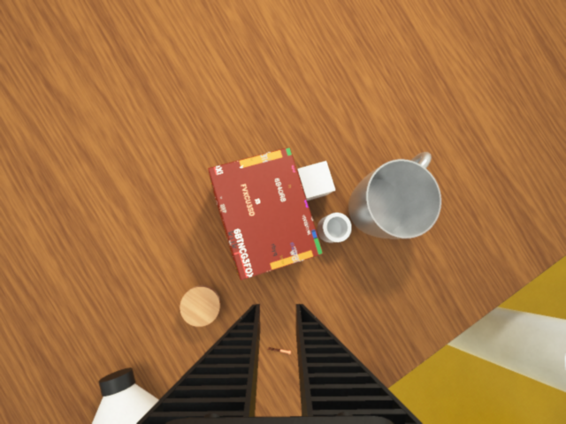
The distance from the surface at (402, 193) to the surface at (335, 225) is 9.0cm.
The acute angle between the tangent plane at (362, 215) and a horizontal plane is 87 deg.
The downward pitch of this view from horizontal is 79 deg.
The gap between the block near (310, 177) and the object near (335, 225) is 2.4cm.
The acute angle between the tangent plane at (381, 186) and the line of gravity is 90 deg.
